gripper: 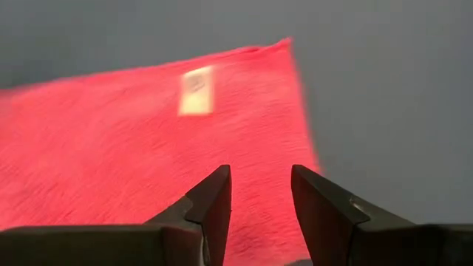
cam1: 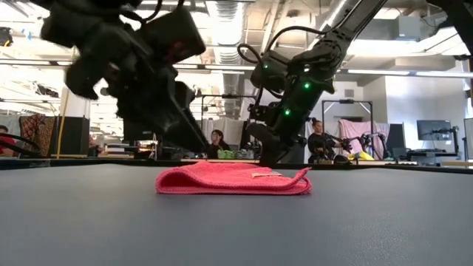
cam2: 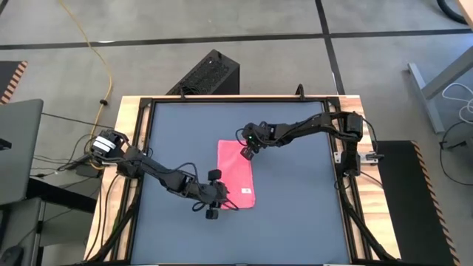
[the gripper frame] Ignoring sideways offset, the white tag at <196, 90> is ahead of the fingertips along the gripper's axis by 0.089 m.
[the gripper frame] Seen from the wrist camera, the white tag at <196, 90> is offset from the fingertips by 0.043 m left.
